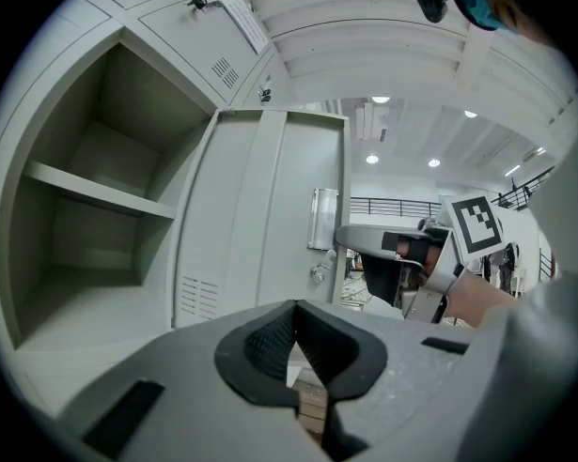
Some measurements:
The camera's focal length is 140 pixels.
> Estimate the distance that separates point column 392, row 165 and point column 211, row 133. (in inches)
Straight line: 223.4 in.
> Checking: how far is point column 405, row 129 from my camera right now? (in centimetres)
I'd estimate 294.7 cm.
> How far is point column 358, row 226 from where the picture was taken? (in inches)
The camera is 6.1 in from point column 358, row 226.
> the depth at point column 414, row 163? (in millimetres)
3529 mm from the camera.
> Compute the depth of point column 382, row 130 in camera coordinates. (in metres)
I'd say 3.337 m.
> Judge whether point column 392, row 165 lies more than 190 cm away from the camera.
yes
